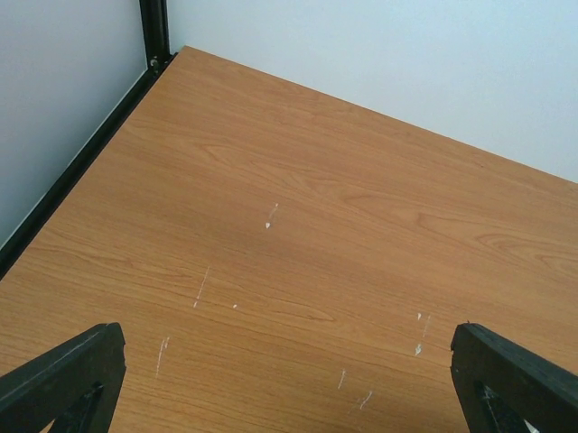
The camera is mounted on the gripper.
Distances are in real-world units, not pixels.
the point at <230, 418> to the point at <265, 69> dist - 51.1 centimetres.
depth at the point at <230, 418> - 31.0 centimetres.
distance from the point at <576, 273> to the point at <384, 38> - 43.6 centimetres.
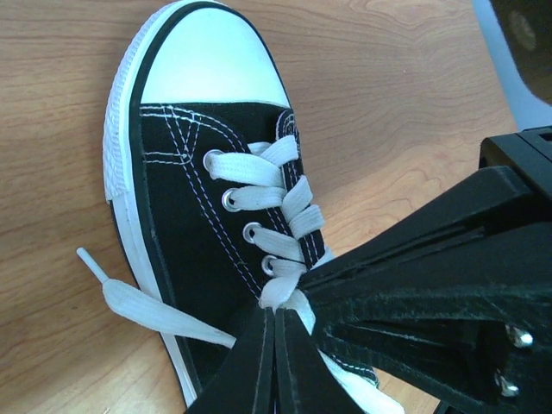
the point at <504, 172> to the point at <411, 218> dist - 2.8 centimetres.
depth at the point at <504, 172> - 9.5 centimetres.
distance from the point at <248, 263> to the point at <396, 146> - 20.1 centimetres.
